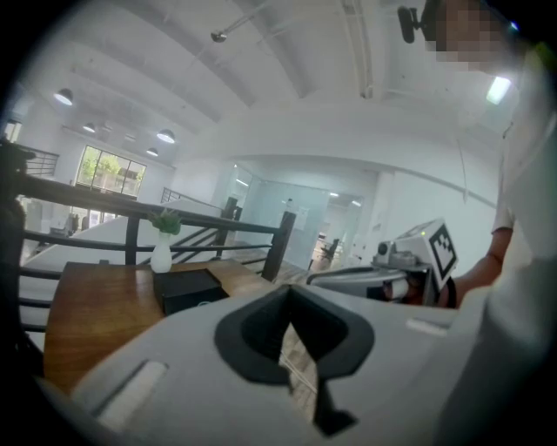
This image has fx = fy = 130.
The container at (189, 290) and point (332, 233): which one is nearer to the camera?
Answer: The container at (189, 290).
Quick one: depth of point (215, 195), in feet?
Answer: 11.3 feet.
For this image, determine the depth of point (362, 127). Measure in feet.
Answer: 5.1 feet.
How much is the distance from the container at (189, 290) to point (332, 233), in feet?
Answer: 13.3 feet.
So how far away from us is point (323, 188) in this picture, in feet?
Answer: 12.5 feet.
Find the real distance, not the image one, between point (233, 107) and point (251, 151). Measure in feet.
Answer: 6.3 feet.
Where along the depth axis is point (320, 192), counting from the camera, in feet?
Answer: 12.7 feet.
